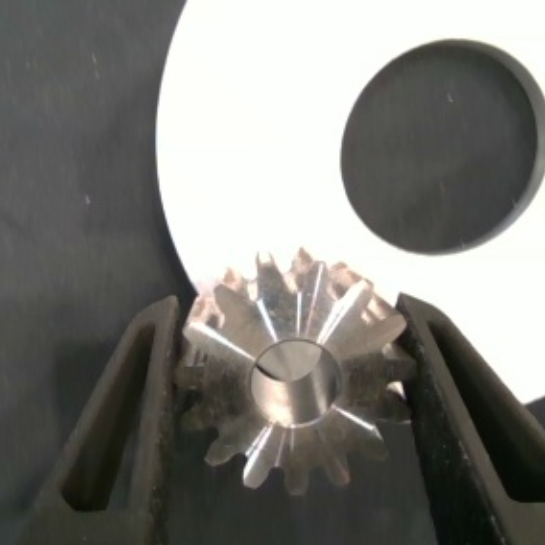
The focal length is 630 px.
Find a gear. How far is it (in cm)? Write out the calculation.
Location: (294, 361)
Opposite edges: (193, 389), (403, 354)
Size in pixels = sqrt((403 - 193)^2 + (389 - 354)^2) = 213 px
True size: about 3.6 cm
Depth = focal length * true size / size in pixels = 630 * 3.6 / 213 = 10.6 cm
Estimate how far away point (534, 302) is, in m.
0.155
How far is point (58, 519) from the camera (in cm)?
7.5
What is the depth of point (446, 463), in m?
0.092
